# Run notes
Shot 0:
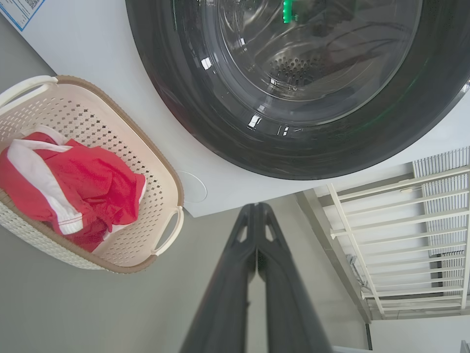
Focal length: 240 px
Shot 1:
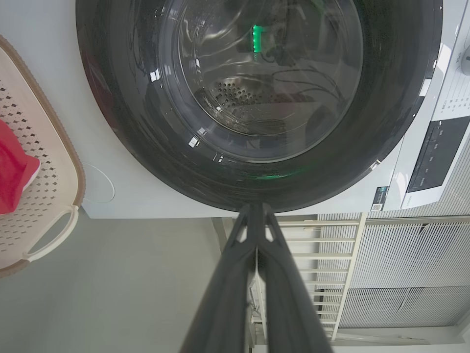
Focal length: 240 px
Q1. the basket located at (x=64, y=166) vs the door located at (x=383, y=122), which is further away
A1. basket

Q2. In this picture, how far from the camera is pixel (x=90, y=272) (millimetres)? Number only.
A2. 624

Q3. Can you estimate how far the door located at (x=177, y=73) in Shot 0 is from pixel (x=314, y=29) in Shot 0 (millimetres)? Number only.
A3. 224

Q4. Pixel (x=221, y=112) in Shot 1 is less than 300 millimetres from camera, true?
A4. no

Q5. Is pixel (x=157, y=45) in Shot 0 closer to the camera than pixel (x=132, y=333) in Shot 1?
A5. yes

